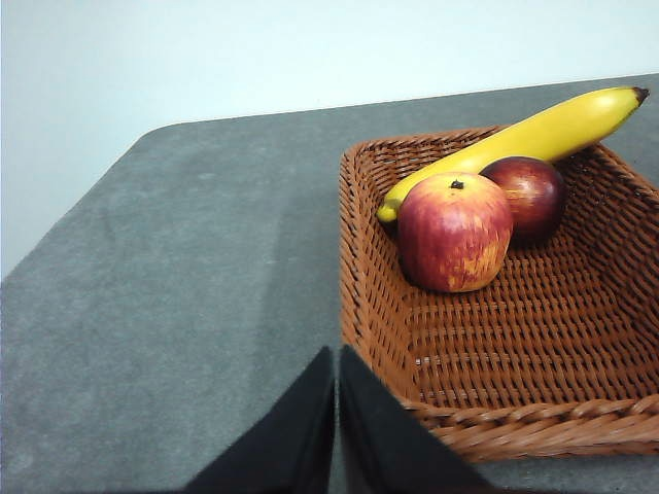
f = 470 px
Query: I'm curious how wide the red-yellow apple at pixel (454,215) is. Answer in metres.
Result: I'd put it at 0.066 metres.
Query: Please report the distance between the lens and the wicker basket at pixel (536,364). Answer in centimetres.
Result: Depth: 24.9 centimetres.
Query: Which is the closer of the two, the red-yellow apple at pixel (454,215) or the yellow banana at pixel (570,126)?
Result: It looks like the red-yellow apple is nearer.
